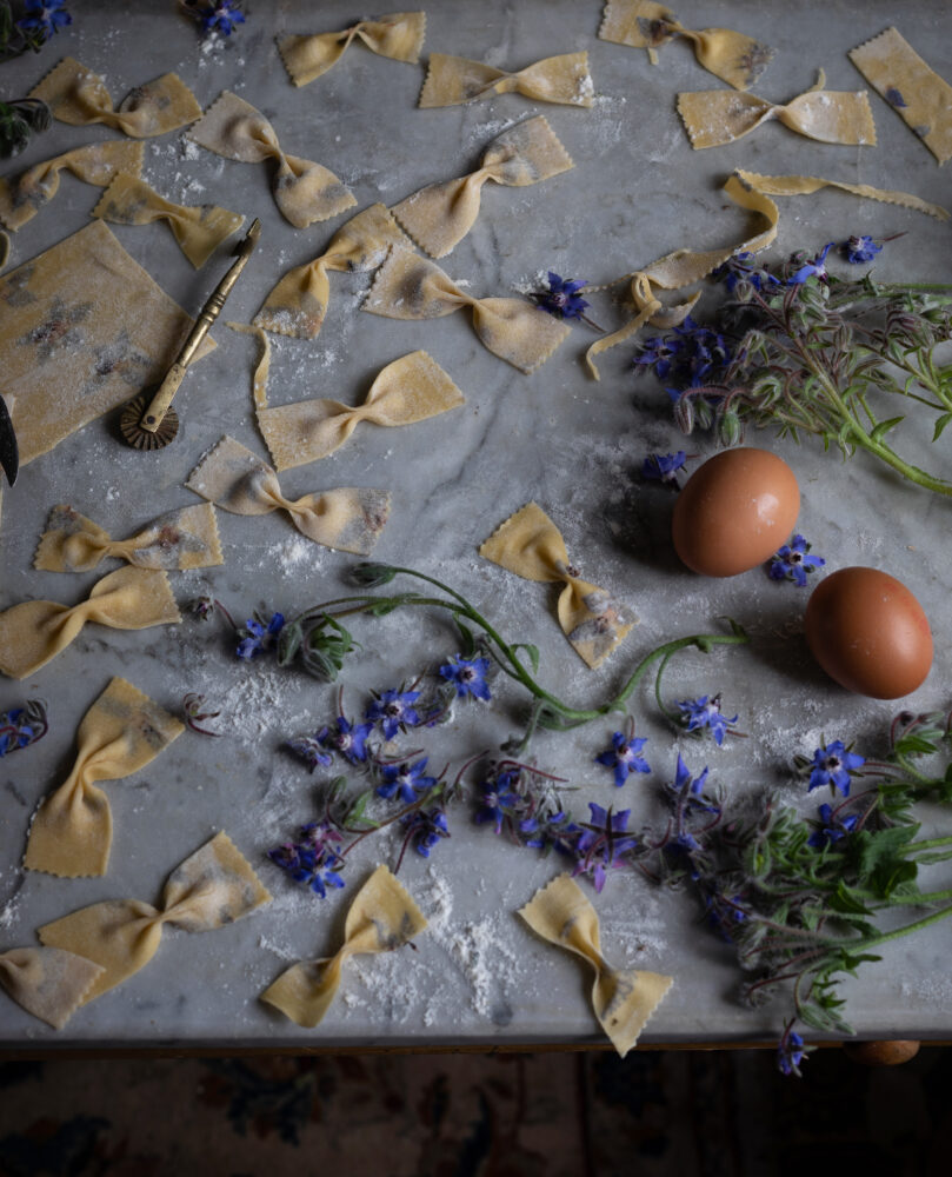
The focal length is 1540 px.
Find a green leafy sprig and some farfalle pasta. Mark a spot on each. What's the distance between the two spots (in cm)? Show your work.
Green leafy sprig: pixel (476, 637), depth ≈ 62.5 cm
Farfalle pasta: pixel (339, 420), depth ≈ 64.2 cm
Offset in the image plane ≈ 10.6 cm
Depth offset = 64.2 - 62.5 = 1.7 cm
Distance = sqrt(offset in the image plane^2 + depth offset^2) = sqrt(10.6^2 + 1.7^2) = 10.7 cm
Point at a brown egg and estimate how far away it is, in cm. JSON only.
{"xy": [734, 512], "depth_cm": 60.0}
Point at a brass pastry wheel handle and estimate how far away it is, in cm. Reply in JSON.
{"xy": [157, 405], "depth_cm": 64.0}
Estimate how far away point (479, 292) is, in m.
0.669
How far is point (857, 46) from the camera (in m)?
0.701
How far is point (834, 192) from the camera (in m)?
0.683
